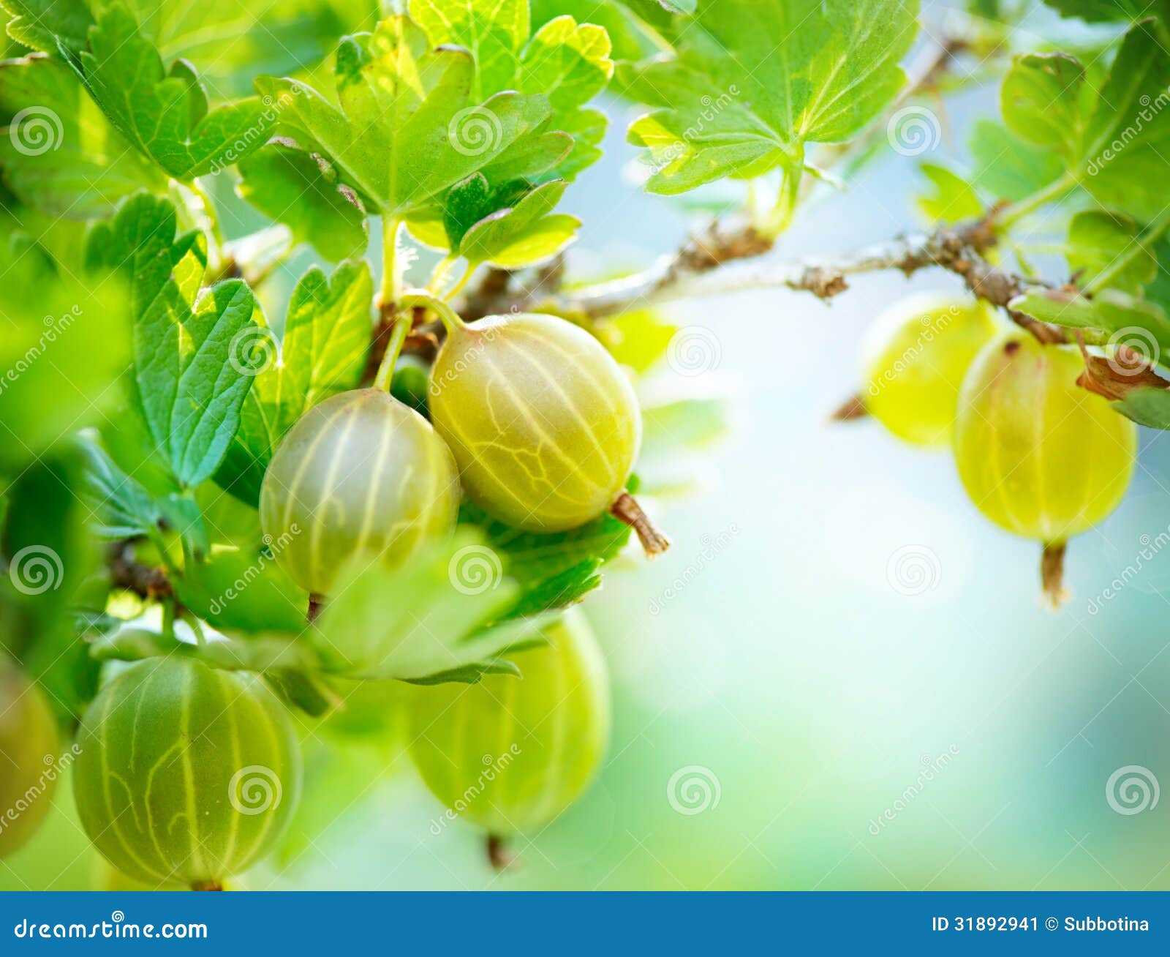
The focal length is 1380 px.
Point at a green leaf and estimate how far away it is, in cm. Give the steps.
Location: (181, 336)
Edge pixels: (144, 195), (212, 474)
Span in the image = √((212 - 144)² + (474 - 195)²) = 287 px
True span ≈ 2.4 cm
Depth = focal length · true span / span in the image = 1380 · 2.4 / 287 = 11.5 cm
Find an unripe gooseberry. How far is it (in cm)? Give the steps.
Location: (1039, 447)
Edge pixels: (1004, 337), (1058, 601)
Span in the image = √((1058 - 1004)² + (601 - 337)²) = 269 px
True span ≈ 2.8 cm
Depth = focal length · true span / span in the image = 1380 · 2.8 / 269 = 14.4 cm
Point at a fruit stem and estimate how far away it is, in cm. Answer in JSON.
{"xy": [393, 350], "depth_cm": 12.0}
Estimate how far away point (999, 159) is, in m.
0.164
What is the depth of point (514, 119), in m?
0.113
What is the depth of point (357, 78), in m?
0.112
